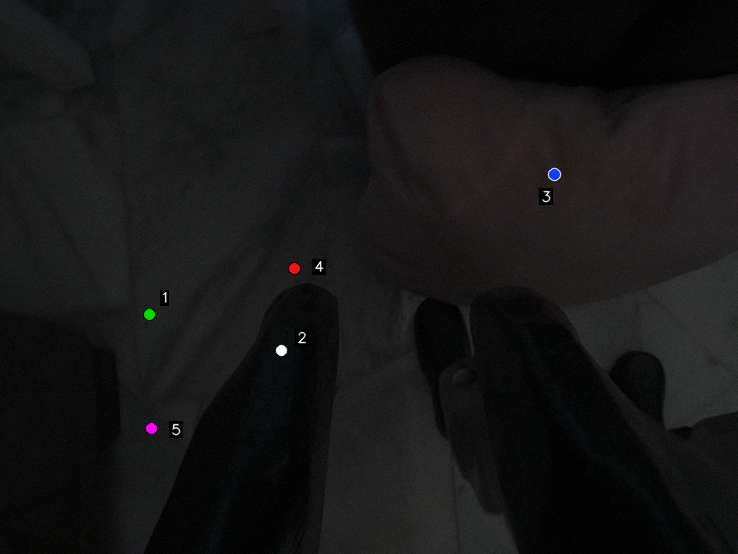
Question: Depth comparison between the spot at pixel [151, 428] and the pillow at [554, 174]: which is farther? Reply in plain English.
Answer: Of the pair the spot at pixel [151, 428] and the pillow at [554, 174], the one farther out is the spot at pixel [151, 428].

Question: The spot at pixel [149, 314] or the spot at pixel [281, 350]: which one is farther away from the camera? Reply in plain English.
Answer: Seen from the camera, of the spot at pixel [149, 314] and the spot at pixel [281, 350] the further one is the spot at pixel [149, 314].

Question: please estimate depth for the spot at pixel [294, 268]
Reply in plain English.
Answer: From the look of it, the spot at pixel [294, 268] is 651 millimetres from the camera.

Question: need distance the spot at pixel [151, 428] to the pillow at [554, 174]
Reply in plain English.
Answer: Between the spot at pixel [151, 428] and the pillow at [554, 174], the distance is 611 millimetres.

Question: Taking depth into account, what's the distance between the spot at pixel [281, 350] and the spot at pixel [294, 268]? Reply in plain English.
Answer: From the spot at pixel [281, 350] to the spot at pixel [294, 268] it is 589 millimetres.

